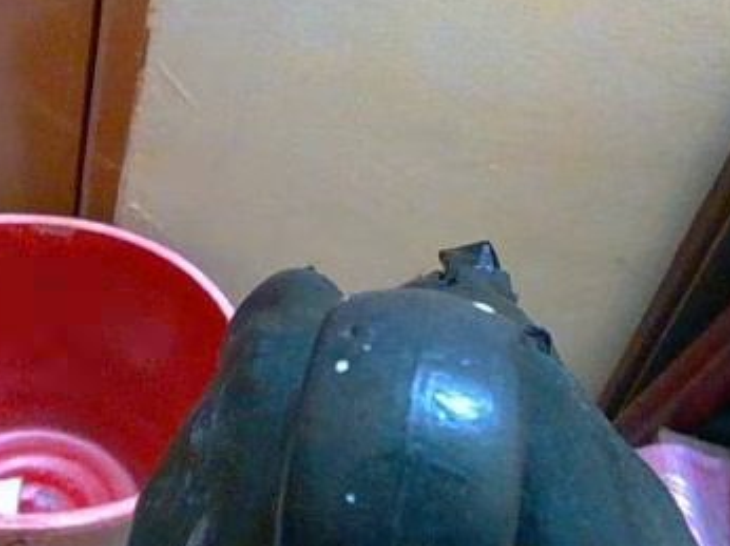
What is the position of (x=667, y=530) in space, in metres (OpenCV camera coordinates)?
(0.023, 0.019, 0.067)

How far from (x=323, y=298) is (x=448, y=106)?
1.822ft

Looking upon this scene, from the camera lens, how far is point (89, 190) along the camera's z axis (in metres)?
0.705

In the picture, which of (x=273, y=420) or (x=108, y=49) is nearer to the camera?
(x=273, y=420)

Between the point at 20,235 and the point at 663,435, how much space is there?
0.544 meters

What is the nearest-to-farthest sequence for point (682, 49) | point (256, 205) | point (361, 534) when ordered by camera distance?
point (361, 534), point (682, 49), point (256, 205)

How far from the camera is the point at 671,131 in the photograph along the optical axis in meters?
0.613

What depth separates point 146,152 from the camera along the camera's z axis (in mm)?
678

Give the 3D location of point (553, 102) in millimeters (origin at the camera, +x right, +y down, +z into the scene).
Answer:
(131, -120, 606)

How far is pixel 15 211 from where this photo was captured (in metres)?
0.730

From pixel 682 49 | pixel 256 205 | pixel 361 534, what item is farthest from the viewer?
pixel 256 205

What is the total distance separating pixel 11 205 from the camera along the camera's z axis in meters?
0.725

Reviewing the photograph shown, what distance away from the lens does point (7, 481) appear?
0.750 metres

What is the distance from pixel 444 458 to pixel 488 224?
63.5 centimetres

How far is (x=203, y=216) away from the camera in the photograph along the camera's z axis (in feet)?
2.360

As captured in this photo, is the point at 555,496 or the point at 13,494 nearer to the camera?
the point at 555,496

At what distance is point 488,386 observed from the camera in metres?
0.062

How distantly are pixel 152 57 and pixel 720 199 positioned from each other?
424 mm

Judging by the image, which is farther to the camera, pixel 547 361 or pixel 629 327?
pixel 629 327

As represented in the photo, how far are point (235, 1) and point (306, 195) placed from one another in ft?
0.561

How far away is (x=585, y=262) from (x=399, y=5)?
0.865 ft

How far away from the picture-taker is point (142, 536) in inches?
2.67

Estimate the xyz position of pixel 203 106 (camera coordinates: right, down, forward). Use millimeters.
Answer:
(-123, -127, 638)
